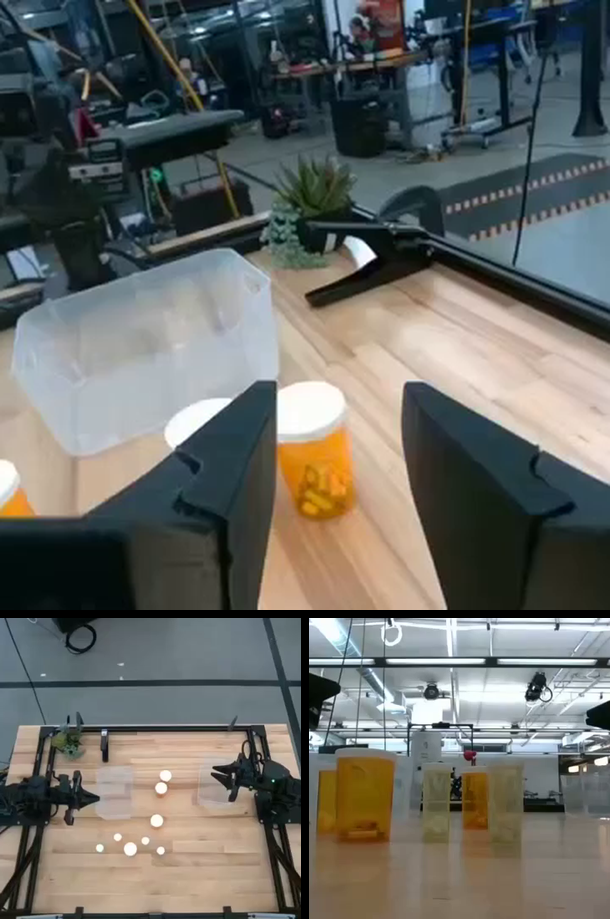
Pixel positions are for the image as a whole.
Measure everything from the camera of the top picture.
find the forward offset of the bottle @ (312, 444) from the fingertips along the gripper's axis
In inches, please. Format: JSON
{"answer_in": 6}
